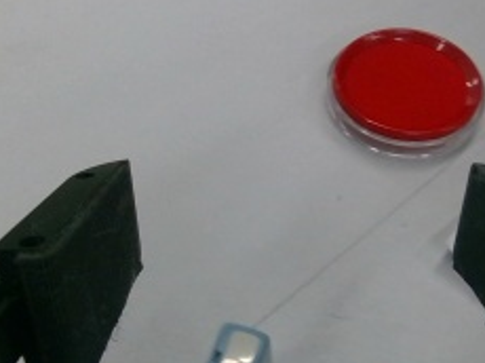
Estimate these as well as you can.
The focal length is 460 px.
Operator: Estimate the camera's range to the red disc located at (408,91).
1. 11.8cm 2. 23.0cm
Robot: 2. 23.0cm
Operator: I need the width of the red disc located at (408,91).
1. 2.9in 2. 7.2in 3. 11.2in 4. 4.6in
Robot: 1. 2.9in
